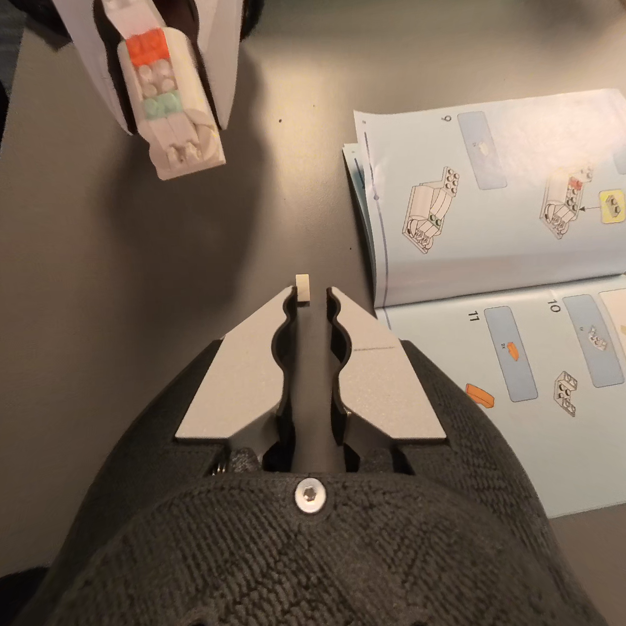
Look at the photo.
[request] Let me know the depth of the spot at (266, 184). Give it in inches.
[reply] Looks like 7 inches.
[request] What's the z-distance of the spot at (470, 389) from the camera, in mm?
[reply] I'd estimate 152 millimetres.
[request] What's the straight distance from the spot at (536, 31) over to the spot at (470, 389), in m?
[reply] Somewhere around 0.31 metres.
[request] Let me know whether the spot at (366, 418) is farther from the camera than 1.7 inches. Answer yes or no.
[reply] yes
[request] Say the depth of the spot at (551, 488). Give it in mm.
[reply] I'd estimate 143 millimetres.
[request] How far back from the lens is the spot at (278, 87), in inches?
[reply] About 8 inches.
